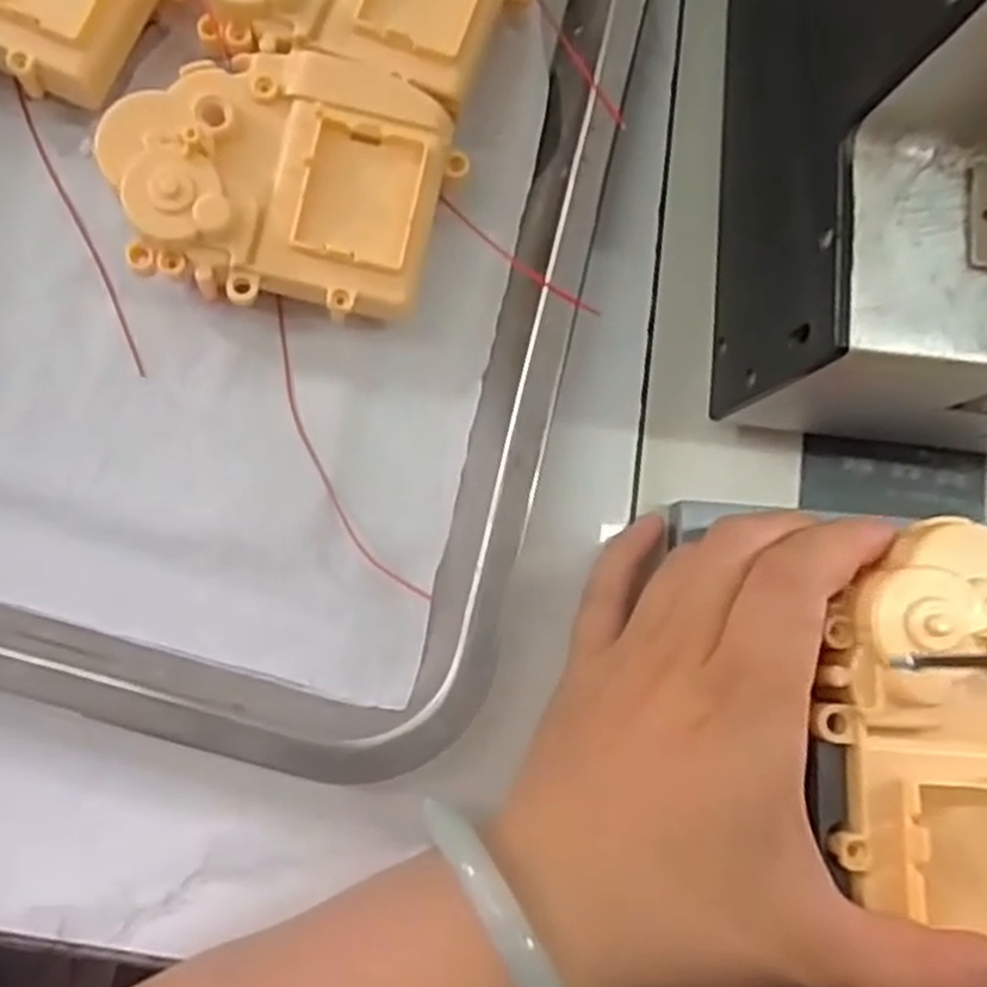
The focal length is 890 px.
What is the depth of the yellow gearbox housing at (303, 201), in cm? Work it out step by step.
Opposite edges: (95, 161), (465, 161)
Real span ≈ 11.0 cm
Span in the image = 465 - 95 = 370 px
Distance = focal length · real span / span in the image = 890 · 11.0 / 370 = 26.5 cm
